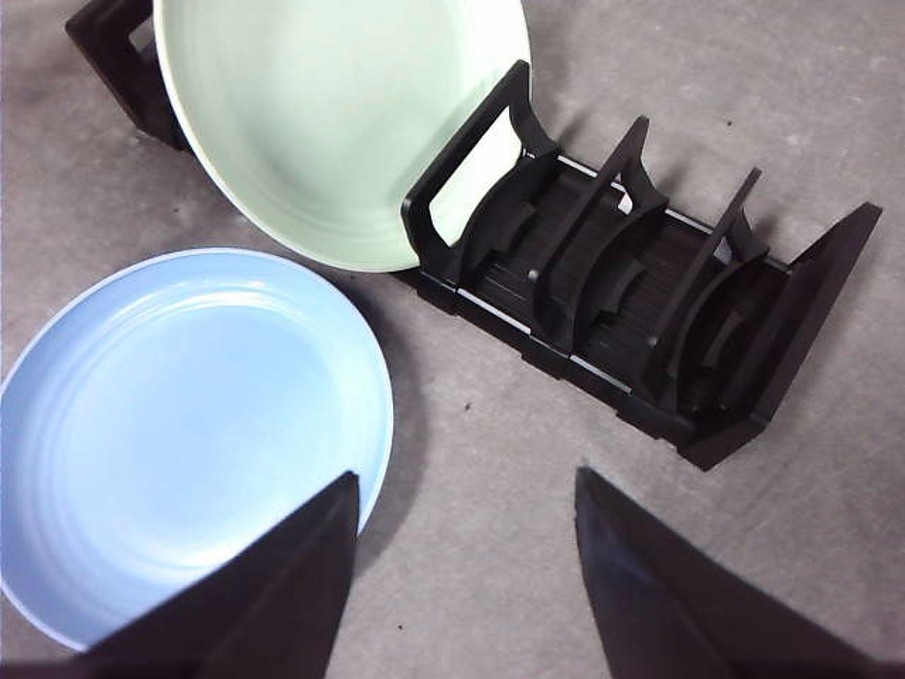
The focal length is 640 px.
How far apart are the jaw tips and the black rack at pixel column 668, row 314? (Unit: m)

about 0.166 m

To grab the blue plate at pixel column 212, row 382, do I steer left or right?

left

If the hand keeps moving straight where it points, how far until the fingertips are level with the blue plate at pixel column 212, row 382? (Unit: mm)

about 203 mm

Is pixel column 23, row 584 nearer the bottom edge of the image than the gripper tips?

yes

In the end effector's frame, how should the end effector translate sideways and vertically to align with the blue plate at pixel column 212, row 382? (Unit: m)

0.133 m to the left / 0.073 m down

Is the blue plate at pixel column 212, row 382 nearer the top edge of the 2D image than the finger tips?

yes

